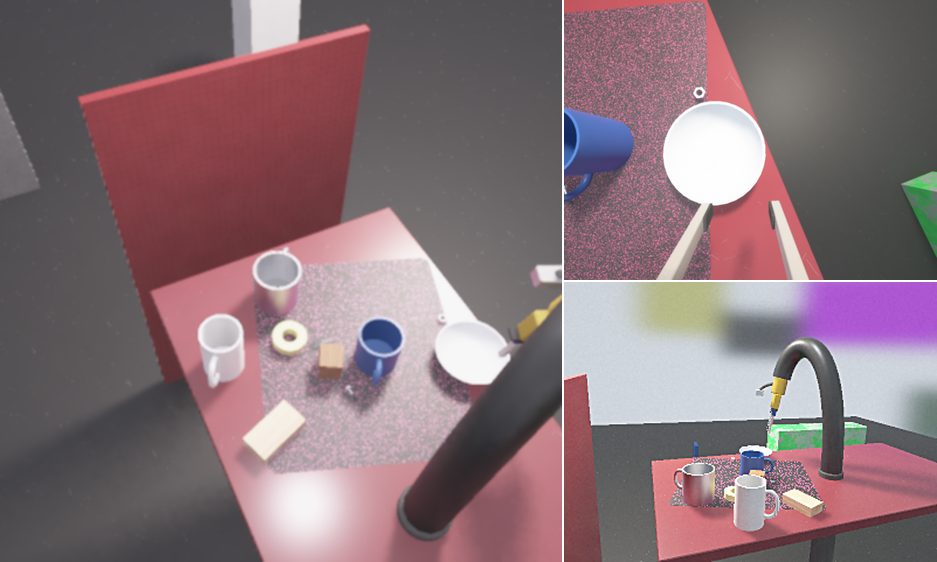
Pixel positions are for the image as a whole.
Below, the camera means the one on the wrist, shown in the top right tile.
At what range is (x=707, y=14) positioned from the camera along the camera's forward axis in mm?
280

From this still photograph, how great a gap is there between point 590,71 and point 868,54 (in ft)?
4.36

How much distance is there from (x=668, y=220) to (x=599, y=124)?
16.1 cm

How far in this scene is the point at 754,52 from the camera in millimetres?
1094

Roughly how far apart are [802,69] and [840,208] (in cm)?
86.9

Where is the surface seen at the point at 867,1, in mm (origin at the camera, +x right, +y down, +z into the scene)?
(747, -885, 1081)

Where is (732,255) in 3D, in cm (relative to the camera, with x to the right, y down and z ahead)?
(-2.6, 16.7, 24.4)

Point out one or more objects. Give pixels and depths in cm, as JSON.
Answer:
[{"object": "nut", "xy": [697, 92], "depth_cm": 26.4}, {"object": "mug", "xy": [593, 146], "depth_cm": 20.3}, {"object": "bolt", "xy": [566, 191], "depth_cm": 25.9}, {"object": "bowl", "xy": [714, 153], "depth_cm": 25.4}]

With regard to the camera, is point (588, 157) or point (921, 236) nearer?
point (588, 157)

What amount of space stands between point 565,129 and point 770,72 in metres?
1.01

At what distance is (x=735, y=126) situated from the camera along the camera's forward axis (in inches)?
9.85

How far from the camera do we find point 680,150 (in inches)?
9.66

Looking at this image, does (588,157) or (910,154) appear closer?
(588,157)

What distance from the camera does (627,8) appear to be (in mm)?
289

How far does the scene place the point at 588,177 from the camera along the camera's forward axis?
0.24 metres

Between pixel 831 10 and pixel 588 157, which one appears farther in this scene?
pixel 831 10

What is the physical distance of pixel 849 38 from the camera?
3.499ft

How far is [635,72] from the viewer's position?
0.910 ft
